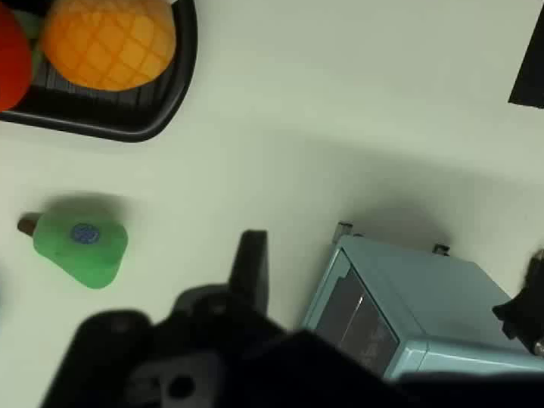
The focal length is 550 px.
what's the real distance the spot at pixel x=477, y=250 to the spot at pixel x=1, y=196 53.1 cm
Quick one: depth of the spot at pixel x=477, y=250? 68.2 cm
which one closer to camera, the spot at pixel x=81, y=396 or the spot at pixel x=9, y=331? the spot at pixel x=81, y=396
